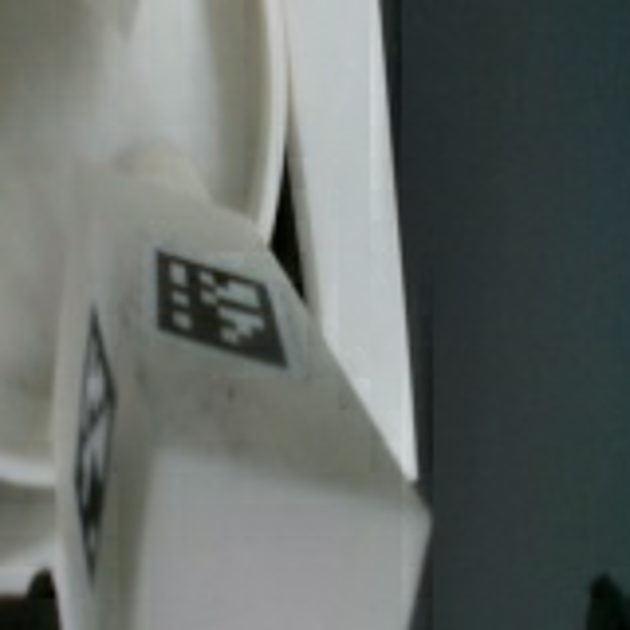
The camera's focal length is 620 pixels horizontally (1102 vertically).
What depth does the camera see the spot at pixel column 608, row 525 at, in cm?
Estimated at 21.6 cm.

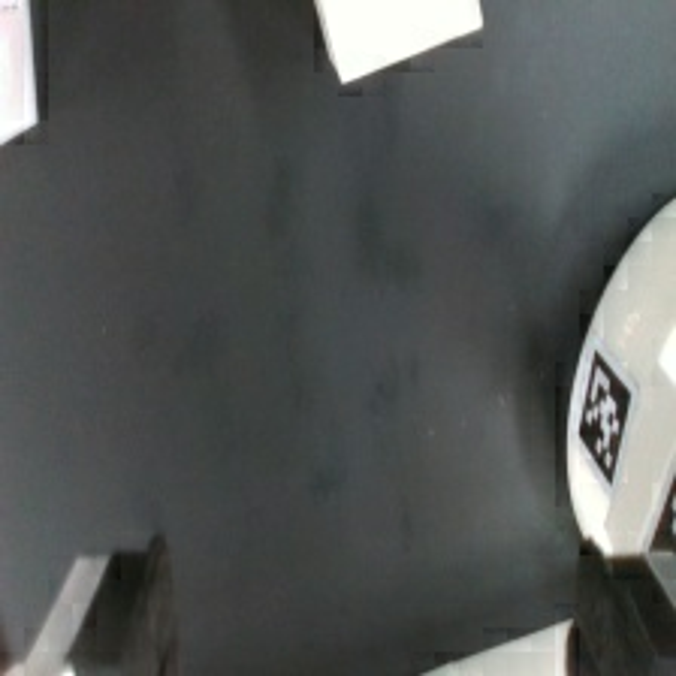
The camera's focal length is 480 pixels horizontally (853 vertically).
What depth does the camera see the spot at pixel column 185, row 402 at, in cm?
Estimated at 16.9 cm.

